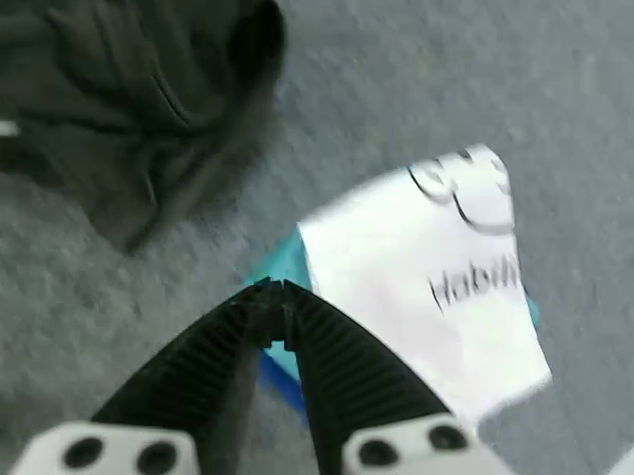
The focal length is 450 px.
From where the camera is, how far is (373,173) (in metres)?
0.286

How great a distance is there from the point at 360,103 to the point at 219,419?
0.738 ft

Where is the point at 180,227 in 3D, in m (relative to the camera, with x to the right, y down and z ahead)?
(-0.075, -0.003, 0.259)

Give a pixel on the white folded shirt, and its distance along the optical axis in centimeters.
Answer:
(396, 257), 23.9 centimeters

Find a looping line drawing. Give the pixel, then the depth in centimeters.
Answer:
[460,196], 25.4 centimeters

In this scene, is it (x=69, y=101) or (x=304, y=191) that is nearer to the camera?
(x=69, y=101)

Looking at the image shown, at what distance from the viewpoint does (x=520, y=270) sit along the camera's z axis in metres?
0.334

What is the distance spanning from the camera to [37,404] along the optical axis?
0.259m

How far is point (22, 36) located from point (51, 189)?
0.074 meters

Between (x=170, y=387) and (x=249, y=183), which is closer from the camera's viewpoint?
(x=170, y=387)

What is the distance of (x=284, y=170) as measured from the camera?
0.883 ft

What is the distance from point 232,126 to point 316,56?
63 millimetres

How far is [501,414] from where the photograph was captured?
1.191ft

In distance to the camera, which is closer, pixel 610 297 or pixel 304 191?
pixel 304 191

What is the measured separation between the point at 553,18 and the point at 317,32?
162 mm

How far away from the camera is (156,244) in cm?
25.7

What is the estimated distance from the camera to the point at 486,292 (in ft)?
0.895

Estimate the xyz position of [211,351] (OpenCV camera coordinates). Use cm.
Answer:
(-2.3, 2.7, 10.3)

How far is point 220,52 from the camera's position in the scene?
240 millimetres
